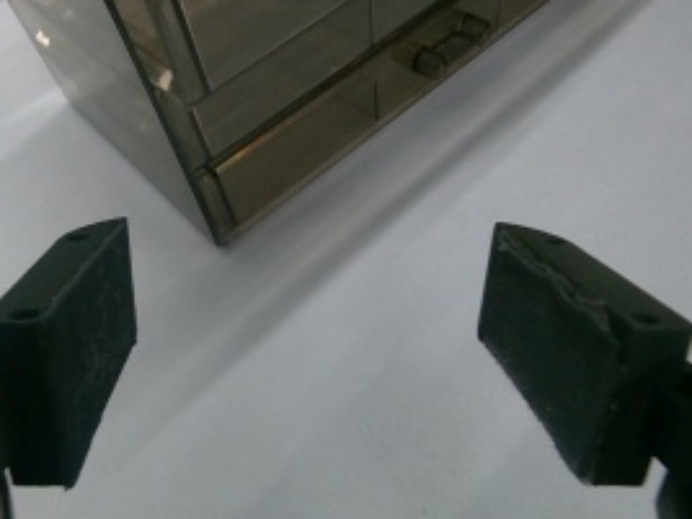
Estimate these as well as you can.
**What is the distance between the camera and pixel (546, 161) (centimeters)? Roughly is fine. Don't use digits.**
Twenty-one centimetres.

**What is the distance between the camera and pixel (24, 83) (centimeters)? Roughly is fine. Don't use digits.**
Twenty-seven centimetres.

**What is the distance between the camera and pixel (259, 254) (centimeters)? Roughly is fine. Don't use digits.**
Twenty centimetres.

